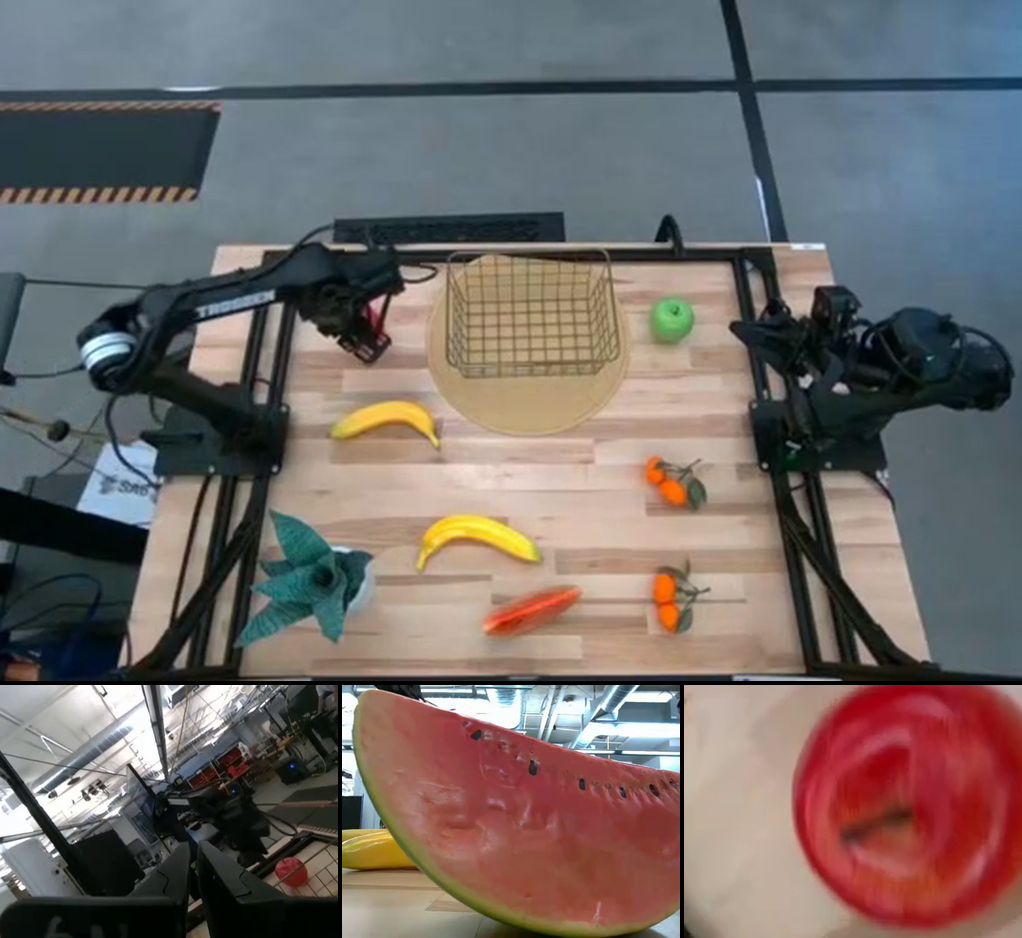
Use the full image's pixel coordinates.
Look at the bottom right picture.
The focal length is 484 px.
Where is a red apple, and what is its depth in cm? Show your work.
Location: (923, 800)
Edge pixels: (833, 708), (1009, 883)
Size in pixels = √((1009 - 833)² + (883 - 708)²) = 248 px
Actual size ≈ 7.1 cm
Depth = focal length · actual size / size in pixels = 484 · 7.1 / 248 = 13.9 cm
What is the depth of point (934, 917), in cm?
14.3
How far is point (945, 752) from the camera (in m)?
0.13
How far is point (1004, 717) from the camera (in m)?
0.13
